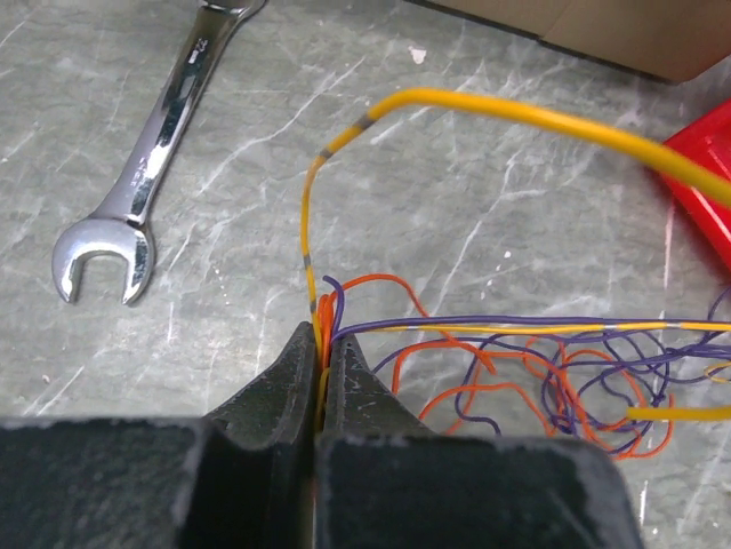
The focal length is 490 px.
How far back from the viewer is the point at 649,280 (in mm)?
300

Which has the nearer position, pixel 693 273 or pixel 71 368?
pixel 71 368

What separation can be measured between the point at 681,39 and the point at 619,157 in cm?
7.1

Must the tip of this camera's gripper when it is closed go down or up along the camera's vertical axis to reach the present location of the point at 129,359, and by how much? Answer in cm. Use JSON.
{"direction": "down", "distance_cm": 2.4}

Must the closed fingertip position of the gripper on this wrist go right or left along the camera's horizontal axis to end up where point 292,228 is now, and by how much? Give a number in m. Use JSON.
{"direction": "left", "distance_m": 0.029}

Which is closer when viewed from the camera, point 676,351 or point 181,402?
point 181,402

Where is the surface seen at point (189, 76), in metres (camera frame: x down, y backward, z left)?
(-0.112, -0.275, 0.100)

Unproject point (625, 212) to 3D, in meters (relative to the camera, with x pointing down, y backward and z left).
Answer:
(-0.038, -0.308, -0.160)

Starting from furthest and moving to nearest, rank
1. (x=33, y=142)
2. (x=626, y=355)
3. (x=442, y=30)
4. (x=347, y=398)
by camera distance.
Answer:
(x=442, y=30)
(x=626, y=355)
(x=33, y=142)
(x=347, y=398)

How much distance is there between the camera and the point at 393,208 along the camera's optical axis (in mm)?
283

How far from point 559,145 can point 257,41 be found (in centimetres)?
19.6

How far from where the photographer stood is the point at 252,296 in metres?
0.259

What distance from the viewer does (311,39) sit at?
11.78 inches

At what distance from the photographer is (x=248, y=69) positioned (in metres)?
0.288

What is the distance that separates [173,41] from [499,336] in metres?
0.253

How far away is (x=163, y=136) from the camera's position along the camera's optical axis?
0.265 m

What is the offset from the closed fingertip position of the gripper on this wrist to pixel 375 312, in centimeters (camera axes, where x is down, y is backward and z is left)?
(0.2, -11.9, -1.6)

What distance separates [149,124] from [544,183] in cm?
23.2

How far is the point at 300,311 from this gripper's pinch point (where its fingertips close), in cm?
11.5

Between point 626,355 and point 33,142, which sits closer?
point 33,142

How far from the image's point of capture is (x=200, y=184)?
268 millimetres

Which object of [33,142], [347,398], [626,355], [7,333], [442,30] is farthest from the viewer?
[442,30]

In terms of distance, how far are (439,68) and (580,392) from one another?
0.691 feet

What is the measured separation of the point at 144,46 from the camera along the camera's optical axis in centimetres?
28.0

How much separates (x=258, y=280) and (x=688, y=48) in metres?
0.284

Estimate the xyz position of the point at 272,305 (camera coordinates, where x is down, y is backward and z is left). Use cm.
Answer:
(1.7, -26.0, 4.9)

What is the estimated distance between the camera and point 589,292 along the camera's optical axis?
292mm
